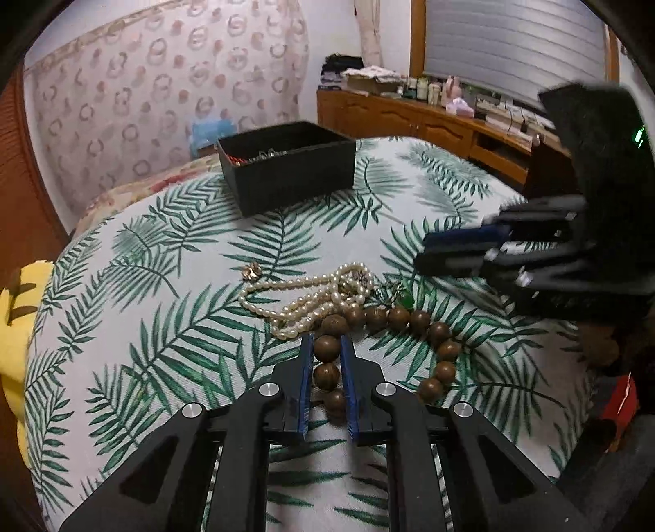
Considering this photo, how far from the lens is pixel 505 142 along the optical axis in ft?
2.79

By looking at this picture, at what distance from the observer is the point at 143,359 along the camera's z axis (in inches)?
5.17

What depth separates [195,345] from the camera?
143mm

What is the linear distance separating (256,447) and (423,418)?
0.157 feet

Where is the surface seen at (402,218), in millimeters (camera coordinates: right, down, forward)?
(73, -58, 233)

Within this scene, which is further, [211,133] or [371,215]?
[211,133]

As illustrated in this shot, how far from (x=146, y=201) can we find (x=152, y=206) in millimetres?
31

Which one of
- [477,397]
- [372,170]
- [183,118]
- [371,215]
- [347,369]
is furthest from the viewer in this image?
[183,118]

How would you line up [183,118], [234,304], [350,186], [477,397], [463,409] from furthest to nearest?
1. [183,118]
2. [350,186]
3. [234,304]
4. [477,397]
5. [463,409]

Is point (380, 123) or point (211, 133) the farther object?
point (211, 133)

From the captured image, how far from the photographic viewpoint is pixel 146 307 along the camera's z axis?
161mm

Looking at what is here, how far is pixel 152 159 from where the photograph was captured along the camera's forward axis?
1.47 metres

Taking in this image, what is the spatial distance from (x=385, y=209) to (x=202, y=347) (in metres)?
0.20

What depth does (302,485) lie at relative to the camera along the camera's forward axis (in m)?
0.09

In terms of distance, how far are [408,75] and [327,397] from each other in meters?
2.19

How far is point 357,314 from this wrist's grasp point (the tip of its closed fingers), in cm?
2.7

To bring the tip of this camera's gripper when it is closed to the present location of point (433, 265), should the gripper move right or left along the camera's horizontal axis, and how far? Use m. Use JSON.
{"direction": "right", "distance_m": 0.062}

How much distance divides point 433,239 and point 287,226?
0.13 metres

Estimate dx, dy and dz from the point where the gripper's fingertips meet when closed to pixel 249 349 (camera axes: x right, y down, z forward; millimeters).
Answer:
(-47, 8, 13)

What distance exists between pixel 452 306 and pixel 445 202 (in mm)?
154

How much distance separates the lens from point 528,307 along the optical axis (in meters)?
0.08

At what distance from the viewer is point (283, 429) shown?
0.07 m

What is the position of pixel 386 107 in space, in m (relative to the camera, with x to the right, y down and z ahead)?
(0.393, -1.144, 1.360)

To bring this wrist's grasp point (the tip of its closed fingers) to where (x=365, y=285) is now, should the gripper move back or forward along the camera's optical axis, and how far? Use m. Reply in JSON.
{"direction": "forward", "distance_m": 0.041}

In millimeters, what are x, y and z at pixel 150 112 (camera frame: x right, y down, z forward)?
(-1326, -1247, 1221)

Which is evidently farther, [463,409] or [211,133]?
[211,133]

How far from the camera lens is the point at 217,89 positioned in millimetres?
1416
